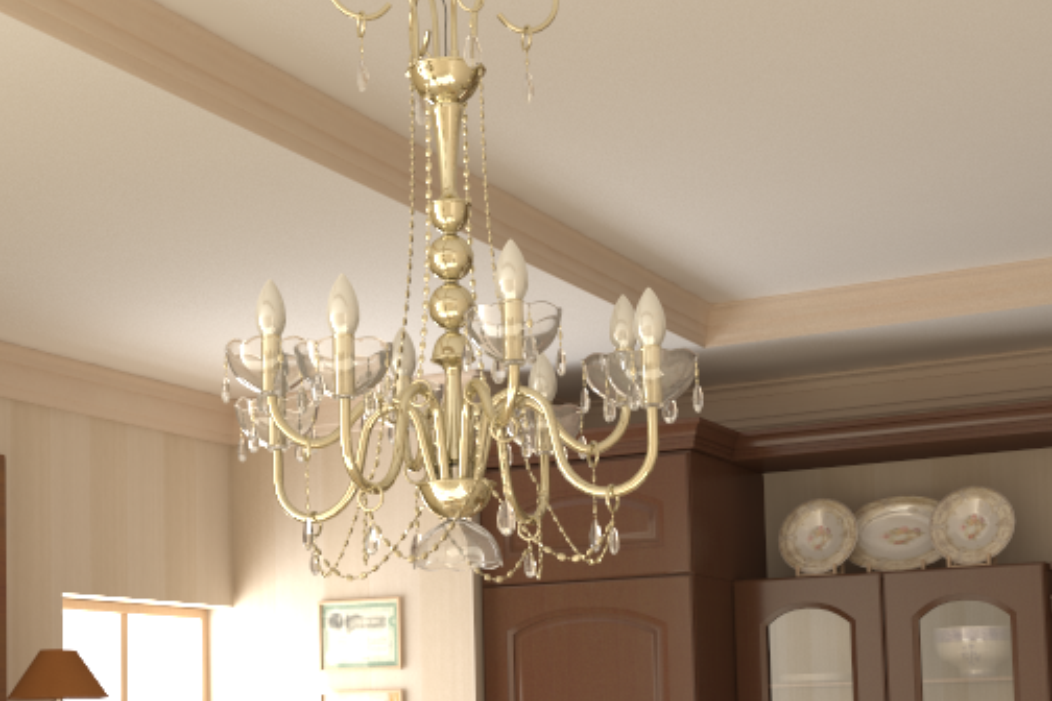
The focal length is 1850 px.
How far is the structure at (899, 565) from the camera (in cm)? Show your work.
Endpoints: (858, 564), (928, 566)
Physical size ≈ 18.6 cm
Apparent size = √((928 - 858)² + (566 - 564)²) = 70 px
Depth = focal length × physical size / apparent size = 1850 × 18.6 / 70 = 491.6 cm
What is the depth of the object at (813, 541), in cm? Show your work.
Endpoints: (778, 537), (857, 537)
Physical size ≈ 21.3 cm
Apparent size = 857 - 778 = 79 px
Depth = focal length × physical size / apparent size = 1850 × 21.3 / 79 = 498.8 cm
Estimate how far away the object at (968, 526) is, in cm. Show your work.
Endpoints: (930, 526), (1014, 526)
Physical size ≈ 21.7 cm
Apparent size = 1014 - 930 = 84 px
Depth = focal length × physical size / apparent size = 1850 × 21.7 / 84 = 477.9 cm
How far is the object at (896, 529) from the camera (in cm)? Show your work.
Endpoints: (852, 557), (941, 557)
Physical size ≈ 23.8 cm
Apparent size = 941 - 852 = 89 px
Depth = focal length × physical size / apparent size = 1850 × 23.8 / 89 = 494.7 cm
